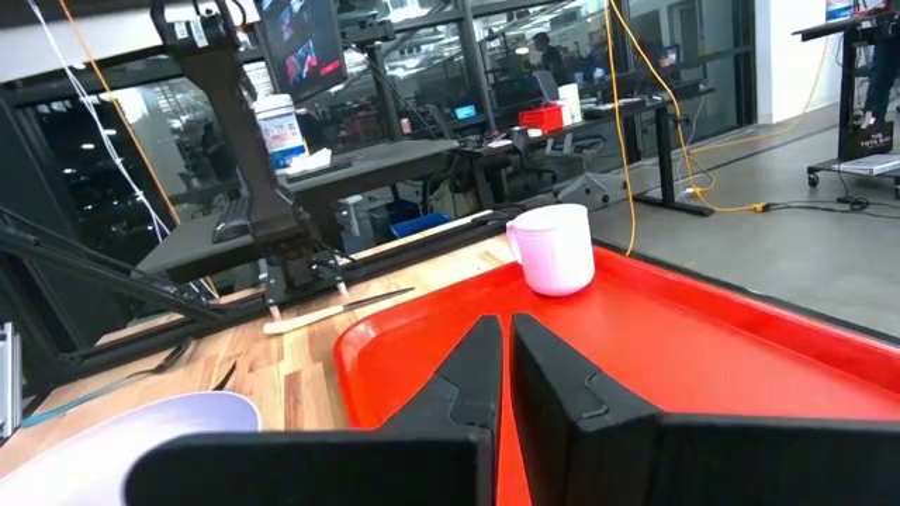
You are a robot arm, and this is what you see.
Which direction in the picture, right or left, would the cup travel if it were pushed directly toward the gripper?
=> Left
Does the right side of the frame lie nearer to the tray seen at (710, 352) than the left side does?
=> Yes
